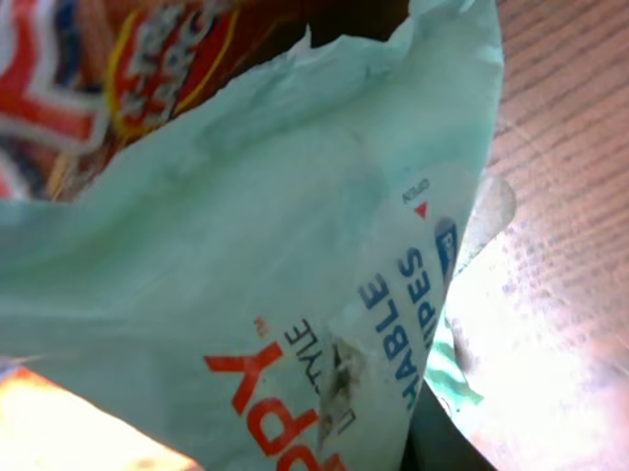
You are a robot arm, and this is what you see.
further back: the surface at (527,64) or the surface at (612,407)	the surface at (612,407)
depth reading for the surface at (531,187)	9.9 centimetres
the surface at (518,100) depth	8.8 centimetres
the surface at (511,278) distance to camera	11.4 centimetres
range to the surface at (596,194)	10.0 centimetres
